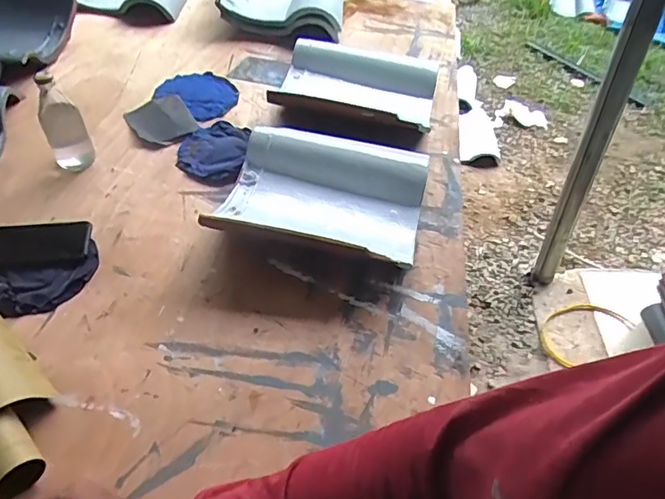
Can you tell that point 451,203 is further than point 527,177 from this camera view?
No

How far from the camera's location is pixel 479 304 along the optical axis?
1706 mm

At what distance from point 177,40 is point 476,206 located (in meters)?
1.287

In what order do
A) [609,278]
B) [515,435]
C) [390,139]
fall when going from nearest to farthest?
[515,435]
[390,139]
[609,278]

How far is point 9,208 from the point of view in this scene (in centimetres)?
85.1

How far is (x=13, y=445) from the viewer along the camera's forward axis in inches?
21.59

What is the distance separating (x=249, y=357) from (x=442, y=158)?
1.778 ft

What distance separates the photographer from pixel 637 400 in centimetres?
24.6

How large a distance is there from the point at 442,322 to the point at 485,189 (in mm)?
1516

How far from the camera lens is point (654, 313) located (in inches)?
63.35

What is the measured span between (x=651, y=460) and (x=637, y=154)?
7.970ft

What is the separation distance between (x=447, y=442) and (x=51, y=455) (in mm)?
499

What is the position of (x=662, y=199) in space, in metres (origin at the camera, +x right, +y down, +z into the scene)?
(1.332, -0.204, 2.051)

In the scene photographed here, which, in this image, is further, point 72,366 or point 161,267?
point 161,267

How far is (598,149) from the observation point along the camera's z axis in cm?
151.3

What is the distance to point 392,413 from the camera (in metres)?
0.637

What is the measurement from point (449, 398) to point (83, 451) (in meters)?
0.449

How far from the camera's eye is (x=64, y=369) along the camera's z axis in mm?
665

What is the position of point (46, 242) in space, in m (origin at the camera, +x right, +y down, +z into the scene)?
(-0.442, -0.011, 0.786)

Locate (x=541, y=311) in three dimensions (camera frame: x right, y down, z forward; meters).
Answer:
(0.687, 0.204, 1.671)

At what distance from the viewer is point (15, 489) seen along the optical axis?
1.793 ft

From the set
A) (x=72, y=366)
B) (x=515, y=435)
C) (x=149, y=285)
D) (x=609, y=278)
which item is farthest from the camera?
(x=609, y=278)

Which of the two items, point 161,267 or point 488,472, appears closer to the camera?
point 488,472
